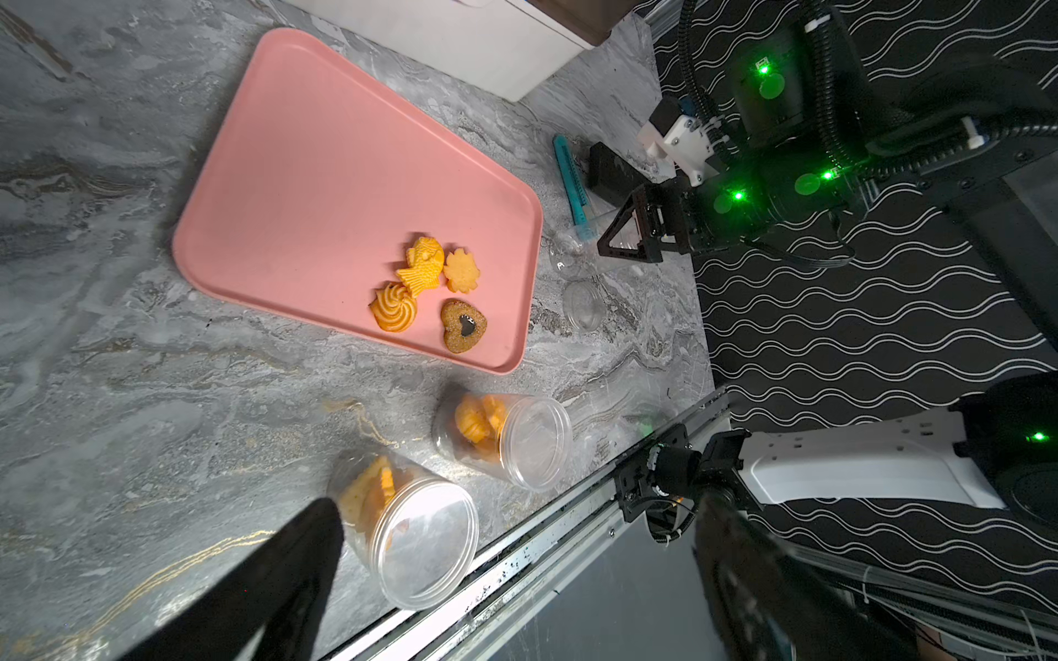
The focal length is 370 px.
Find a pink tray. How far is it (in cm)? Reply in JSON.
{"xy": [332, 175], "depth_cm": 31.4}
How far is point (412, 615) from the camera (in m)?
0.317
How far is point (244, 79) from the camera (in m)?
0.276
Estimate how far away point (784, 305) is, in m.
0.681
